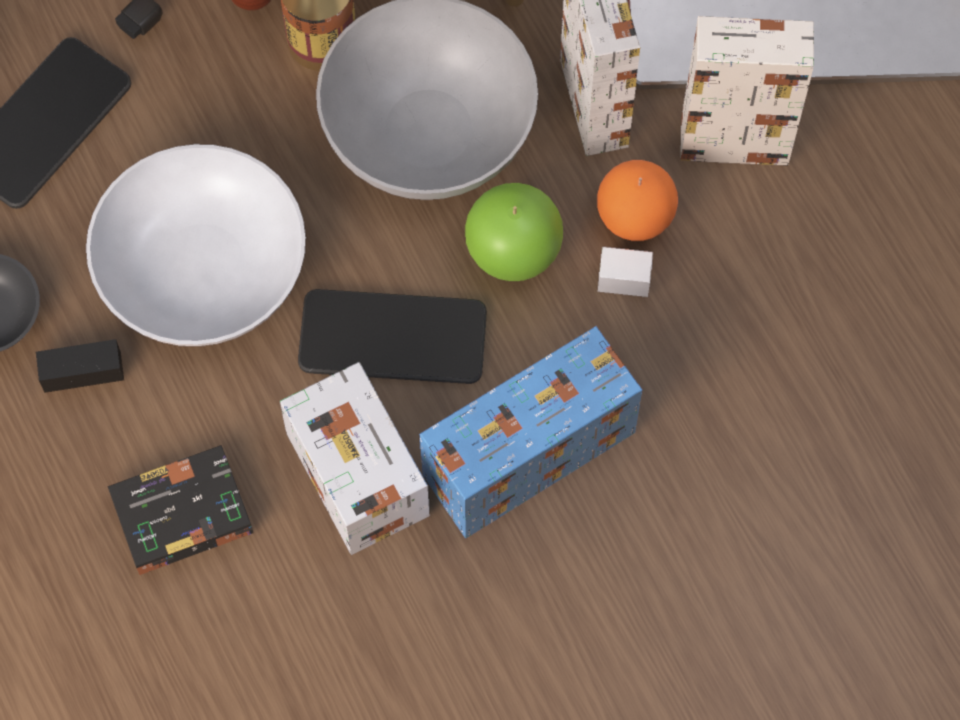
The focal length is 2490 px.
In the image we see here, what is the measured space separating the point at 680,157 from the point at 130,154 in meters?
0.467

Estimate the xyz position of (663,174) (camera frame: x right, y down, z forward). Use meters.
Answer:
(0.151, -0.153, 2.052)

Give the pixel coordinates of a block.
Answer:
(625, 271)

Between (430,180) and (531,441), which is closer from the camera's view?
(531,441)

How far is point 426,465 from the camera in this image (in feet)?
6.463

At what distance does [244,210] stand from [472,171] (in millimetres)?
194

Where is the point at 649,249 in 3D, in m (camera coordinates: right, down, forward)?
(0.142, -0.092, 2.085)

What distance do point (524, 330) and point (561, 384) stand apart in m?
0.135

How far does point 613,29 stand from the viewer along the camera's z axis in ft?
6.431

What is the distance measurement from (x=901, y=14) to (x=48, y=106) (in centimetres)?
73.6

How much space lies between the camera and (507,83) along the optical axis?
2110 millimetres

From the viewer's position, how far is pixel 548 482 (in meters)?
1.997

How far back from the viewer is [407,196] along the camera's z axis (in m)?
2.042

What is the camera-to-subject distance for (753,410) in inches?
80.02

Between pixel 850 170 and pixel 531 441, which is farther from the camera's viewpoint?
pixel 850 170

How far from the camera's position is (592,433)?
195.3cm

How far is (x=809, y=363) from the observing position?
204.7 centimetres
